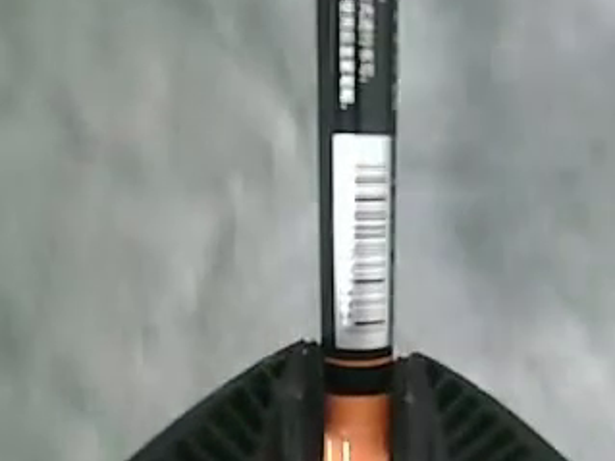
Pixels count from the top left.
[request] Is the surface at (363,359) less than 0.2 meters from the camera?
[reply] Yes
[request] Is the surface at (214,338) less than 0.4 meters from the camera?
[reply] Yes
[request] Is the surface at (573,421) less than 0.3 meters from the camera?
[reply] Yes
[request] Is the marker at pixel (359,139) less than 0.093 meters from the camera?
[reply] No
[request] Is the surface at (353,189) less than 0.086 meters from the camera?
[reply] No
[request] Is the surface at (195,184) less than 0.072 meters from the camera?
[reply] No
